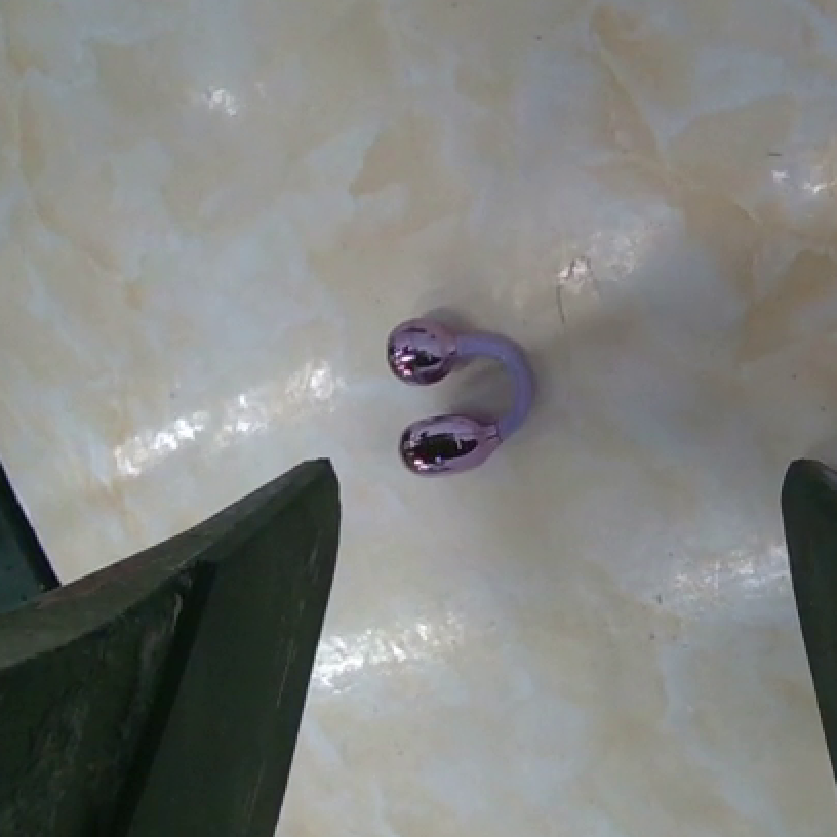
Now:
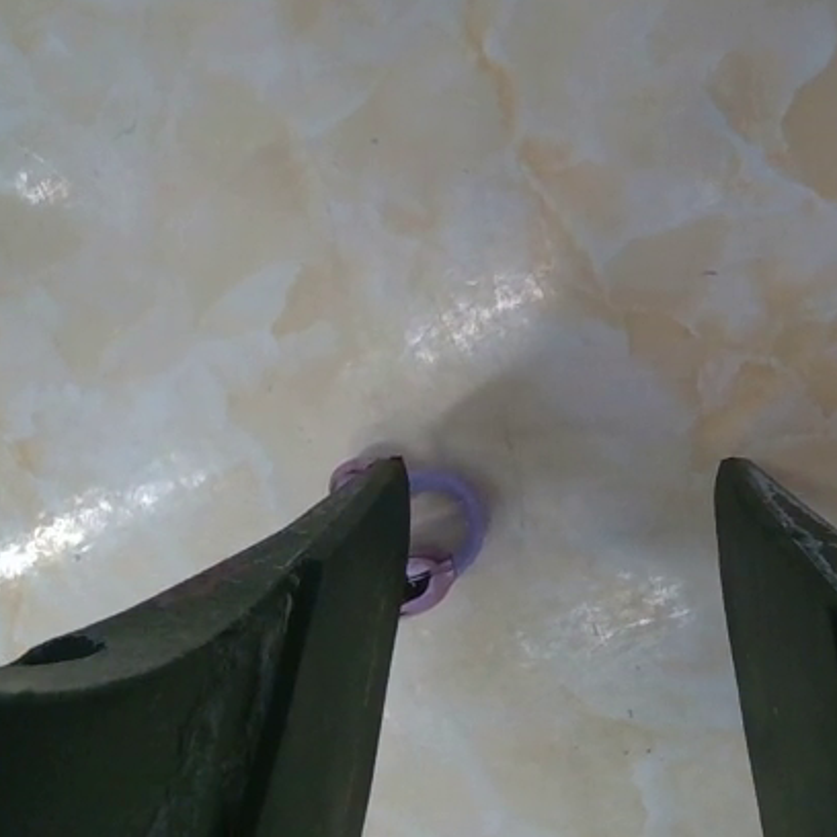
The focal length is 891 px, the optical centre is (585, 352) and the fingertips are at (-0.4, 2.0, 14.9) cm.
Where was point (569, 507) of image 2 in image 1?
[614, 385]
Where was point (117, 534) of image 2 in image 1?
[206, 376]
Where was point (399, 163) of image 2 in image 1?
[476, 27]
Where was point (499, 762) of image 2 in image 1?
[532, 630]
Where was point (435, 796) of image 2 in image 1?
[474, 658]
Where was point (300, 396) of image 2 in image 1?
[372, 256]
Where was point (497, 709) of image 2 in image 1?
[532, 578]
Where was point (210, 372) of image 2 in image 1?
[293, 227]
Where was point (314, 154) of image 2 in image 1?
[398, 17]
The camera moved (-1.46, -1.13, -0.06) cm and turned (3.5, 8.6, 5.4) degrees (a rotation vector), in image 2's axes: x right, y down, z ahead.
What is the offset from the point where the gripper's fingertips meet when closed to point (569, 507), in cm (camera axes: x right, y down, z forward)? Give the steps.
Match in image 1: (614, 385)
Lens distortion: small
Without the rotation = (614, 385) rotated by (-3.5, -8.6, -5.4) degrees = (485, 444)
Shift in x = 485 − 569 = -84 px
Pixels from centre = 485 − 585 = -100 px
Depth = (focal length × move right − pixels from centre × move ahead) / shift = (891 × (-1.46) − (-100) × (-0.06)) / (-84) = (-1300.86 − 6) / (-84) = -1306.86 / (-84) = 15.6 cm
Right of the camera = (x − centre x) × depth / focal length = (569 − 585) × 15.6 / 891 = -0.3 cm
Down from the camera = (y − centre y) × depth / focal length = (507 − 352) × 15.6 / 891 = 2.7 cm
From the fingertips = (right, down, depth) − fingertips = (-0.3, 2.7, 15.6) − (-0.4, 2.0, 14.9) = (0.1, 0.7, 0.7) cm
Would the fingertips close on that exact spot? yes
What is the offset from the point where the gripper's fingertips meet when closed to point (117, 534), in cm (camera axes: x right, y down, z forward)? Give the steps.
Match in image 1: (206, 376)
Lens distortion: small
Without the rotation = (206, 376) rotated by (-3.5, -8.6, -5.4) degrees = (41, 480)
Shift in x = 41 − 117 = -76 px
Pixels from centre = 41 − 585 = -544 px
Depth = (focal length × move right − pixels from centre × move ahead) / shift = (891 × (-1.46) − (-544) × (-0.06)) / (-76) = (-1300.86 − 32.64) / (-76) = -1333.5 / (-76) = 17.5 cm
Right of the camera = (x − centre x) × depth / focal length = (117 − 585) × 17.5 / 891 = -9.2 cm
Down from the camera = (y − centre y) × depth / focal length = (534 − 352) × 17.5 / 891 = 3.6 cm
From the fingertips = (right, down, depth) − fingertips = (-9.2, 3.6, 17.5) − (-0.4, 2.0, 14.9) = (-8.8, 1.6, 2.6) cm
Would the fingertips close on that exact spot? no
